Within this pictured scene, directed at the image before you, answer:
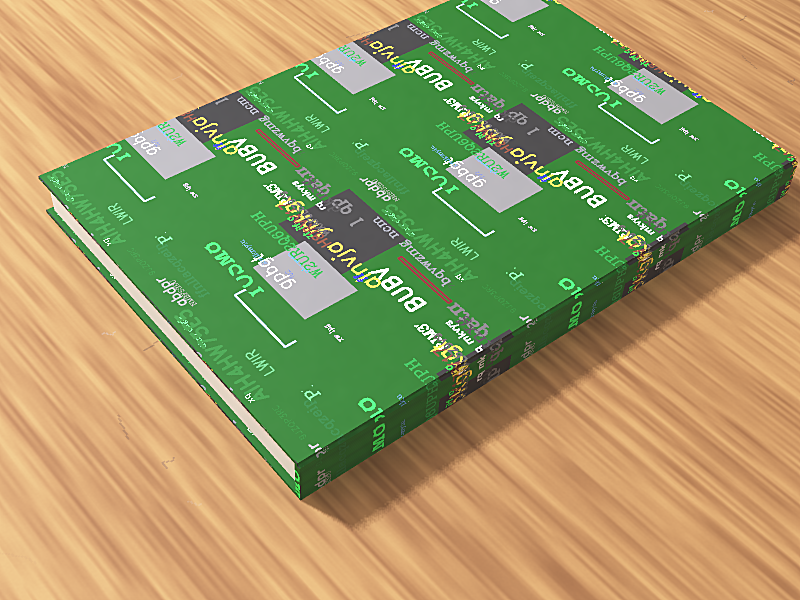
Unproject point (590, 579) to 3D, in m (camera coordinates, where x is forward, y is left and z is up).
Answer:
(0.284, -0.045, -0.066)

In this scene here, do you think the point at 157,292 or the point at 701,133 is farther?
the point at 701,133

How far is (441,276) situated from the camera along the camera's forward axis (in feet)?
1.086

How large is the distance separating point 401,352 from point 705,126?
5.38 inches

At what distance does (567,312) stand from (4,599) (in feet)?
0.525

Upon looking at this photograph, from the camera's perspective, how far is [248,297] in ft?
1.058

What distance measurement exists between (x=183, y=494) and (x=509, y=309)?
0.320 feet

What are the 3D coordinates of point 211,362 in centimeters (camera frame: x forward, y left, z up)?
(30.6, 4.8, -1.6)

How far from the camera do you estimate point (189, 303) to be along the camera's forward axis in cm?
32.0

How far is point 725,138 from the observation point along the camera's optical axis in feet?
1.239

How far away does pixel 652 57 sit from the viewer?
0.430m

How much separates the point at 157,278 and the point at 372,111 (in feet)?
0.310

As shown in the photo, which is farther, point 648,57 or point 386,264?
point 648,57

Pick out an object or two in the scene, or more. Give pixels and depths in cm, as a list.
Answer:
- book (407, 219): 34.6 cm

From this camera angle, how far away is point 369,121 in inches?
14.80

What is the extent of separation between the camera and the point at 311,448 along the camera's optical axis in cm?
28.9

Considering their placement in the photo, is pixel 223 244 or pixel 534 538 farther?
pixel 223 244

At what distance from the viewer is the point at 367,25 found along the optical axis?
437 millimetres
